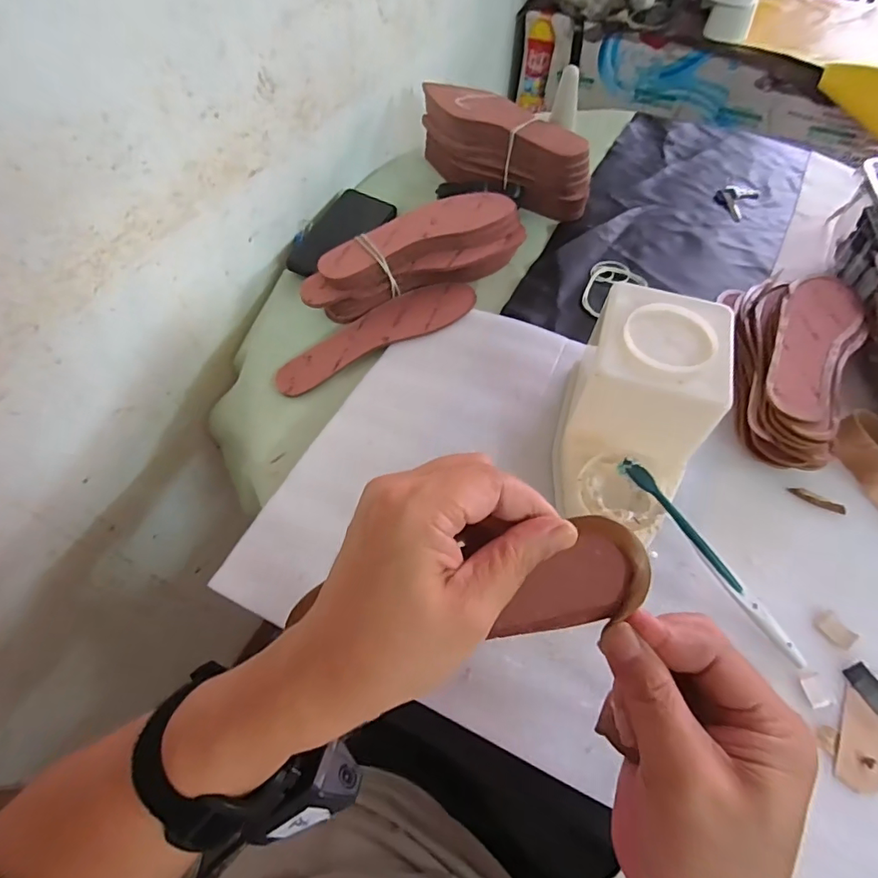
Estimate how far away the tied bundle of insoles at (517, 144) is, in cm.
65.3
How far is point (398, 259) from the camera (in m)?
0.541
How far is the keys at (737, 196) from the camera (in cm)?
69.5
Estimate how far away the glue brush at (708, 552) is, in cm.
37.0
